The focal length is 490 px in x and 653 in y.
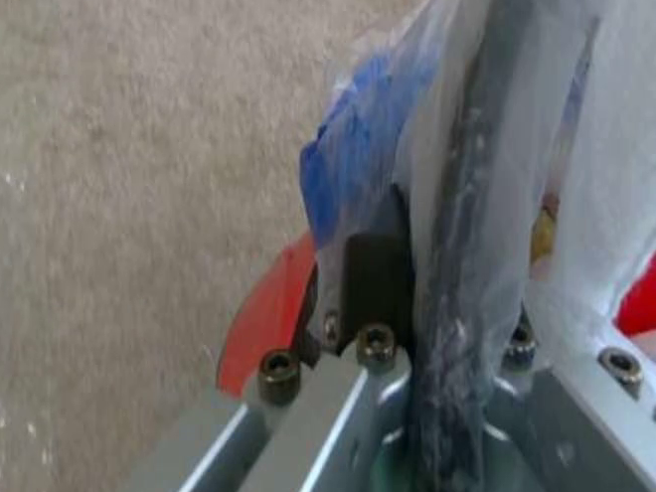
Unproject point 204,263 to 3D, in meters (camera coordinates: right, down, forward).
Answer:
(-0.098, 0.010, 0.400)

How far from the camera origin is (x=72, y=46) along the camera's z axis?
0.41 metres

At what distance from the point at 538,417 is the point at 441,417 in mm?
18

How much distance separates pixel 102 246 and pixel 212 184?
3.68 inches

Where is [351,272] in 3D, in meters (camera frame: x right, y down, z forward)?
(0.005, 0.004, 0.106)

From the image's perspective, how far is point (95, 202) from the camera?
38.1cm

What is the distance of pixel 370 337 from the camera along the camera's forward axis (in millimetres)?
95

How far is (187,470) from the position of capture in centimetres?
7.3

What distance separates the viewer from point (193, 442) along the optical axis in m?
0.08

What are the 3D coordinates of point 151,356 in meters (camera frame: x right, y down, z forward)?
(-0.126, 0.059, 0.364)

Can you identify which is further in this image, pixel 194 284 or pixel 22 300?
pixel 194 284

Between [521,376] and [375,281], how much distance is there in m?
0.03

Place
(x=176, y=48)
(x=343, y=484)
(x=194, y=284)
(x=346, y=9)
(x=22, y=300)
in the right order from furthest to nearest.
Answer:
(x=346, y=9) → (x=176, y=48) → (x=194, y=284) → (x=22, y=300) → (x=343, y=484)

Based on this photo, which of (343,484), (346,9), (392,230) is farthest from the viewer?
(346,9)

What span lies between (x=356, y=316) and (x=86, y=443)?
0.29 metres

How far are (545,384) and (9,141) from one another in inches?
15.72

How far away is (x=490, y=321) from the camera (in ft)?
0.30

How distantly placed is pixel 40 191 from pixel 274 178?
0.592 ft

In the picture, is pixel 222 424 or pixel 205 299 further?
pixel 205 299

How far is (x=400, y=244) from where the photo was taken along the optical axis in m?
0.11

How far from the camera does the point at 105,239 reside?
0.38m

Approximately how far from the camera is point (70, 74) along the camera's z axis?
15.87 inches

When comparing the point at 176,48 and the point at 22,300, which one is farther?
the point at 176,48
